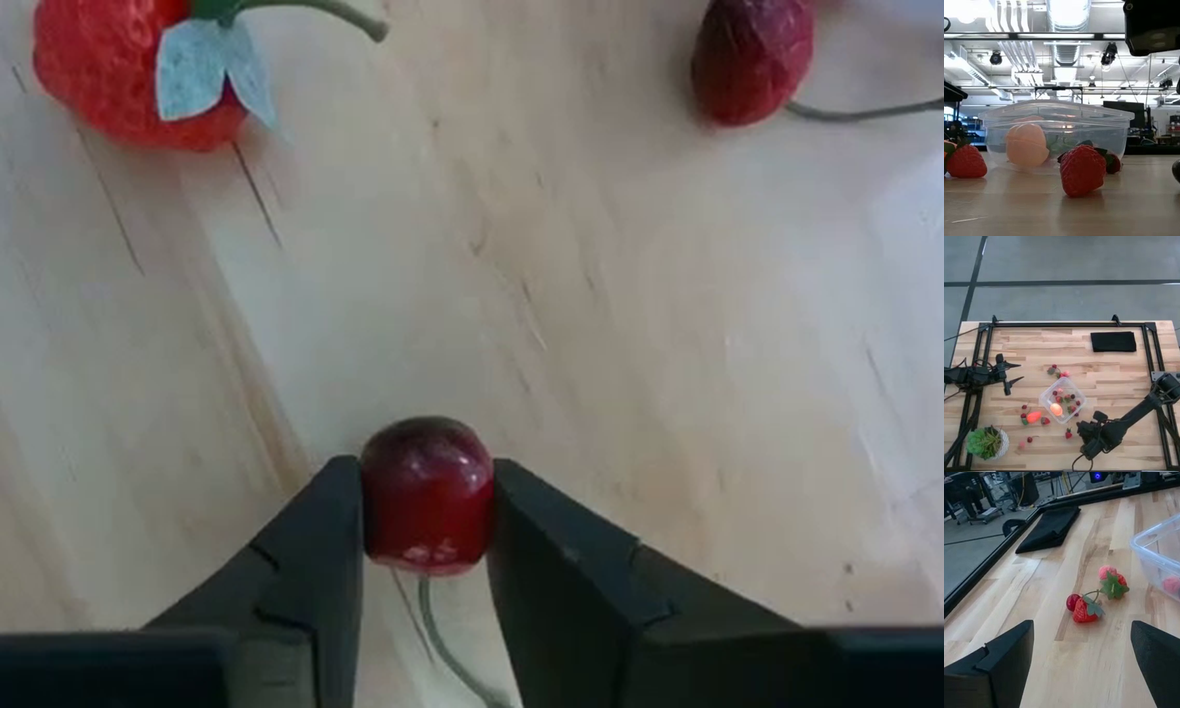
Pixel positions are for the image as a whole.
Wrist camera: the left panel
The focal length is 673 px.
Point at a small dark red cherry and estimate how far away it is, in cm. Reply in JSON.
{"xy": [429, 495], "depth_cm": 9.6}
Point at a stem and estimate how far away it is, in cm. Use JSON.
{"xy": [874, 113], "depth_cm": 12.1}
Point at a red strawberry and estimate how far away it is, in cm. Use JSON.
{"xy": [145, 67], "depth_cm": 9.0}
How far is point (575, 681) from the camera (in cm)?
7.1
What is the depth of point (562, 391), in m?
0.118
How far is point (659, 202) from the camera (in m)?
0.119
